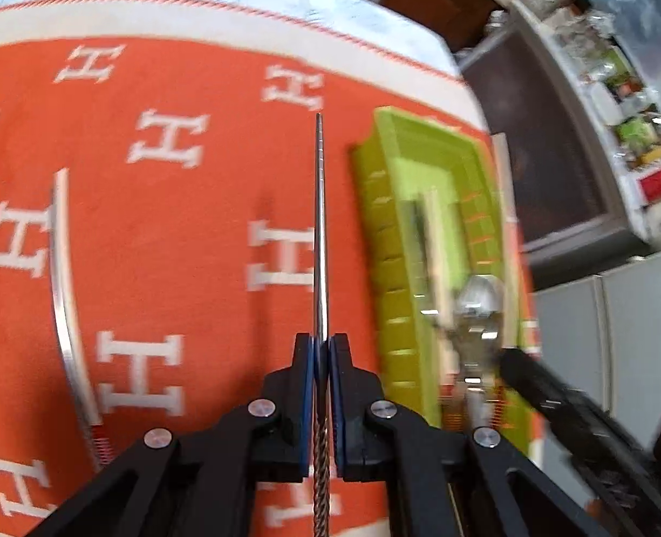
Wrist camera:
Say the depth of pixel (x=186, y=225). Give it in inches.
About 7.1 in from the camera.
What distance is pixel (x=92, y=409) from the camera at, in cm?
The camera is 13.1 cm from pixel (x=92, y=409).
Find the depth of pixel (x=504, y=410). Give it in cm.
Depth: 23.7 cm.
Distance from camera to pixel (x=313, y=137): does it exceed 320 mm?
No.
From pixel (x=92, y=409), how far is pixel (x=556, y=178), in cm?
Straight line: 79.5 cm.
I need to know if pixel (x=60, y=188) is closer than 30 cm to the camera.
Yes.
